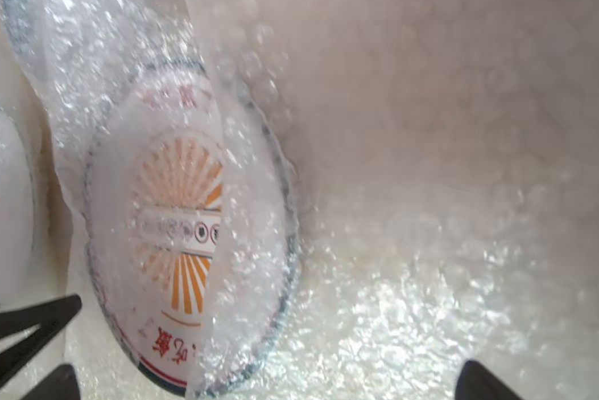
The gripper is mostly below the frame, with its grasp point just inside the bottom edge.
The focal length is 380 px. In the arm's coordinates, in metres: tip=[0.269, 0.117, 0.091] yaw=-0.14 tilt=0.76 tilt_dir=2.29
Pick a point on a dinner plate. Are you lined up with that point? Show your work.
Dinner plate: pixel (165, 245)
Spot straight below the gripper: (378, 300)
Error right in the picture ~ -0.137 m
Error up in the picture ~ 0.008 m
Picture right, in the arm's axes = (cos(yaw), sin(yaw)) = (cos(-0.14), sin(-0.14)) = (0.990, -0.140)
Picture up, in the arm's axes = (-sin(yaw), cos(yaw)) = (0.140, 0.990)
Move = error right * picture right + error up * picture up = -0.137 * (0.990, -0.140) + 0.008 * (0.140, 0.990) = (-0.135, 0.027) m
Target = tip + move = (0.269, 0.117) + (-0.135, 0.027) = (0.134, 0.144) m
Distance to move = sqrt((-0.135)**2 + 0.027**2) = 0.138 m
Lined up (within 0.02 m)? 0.138 >= 0.02, so no
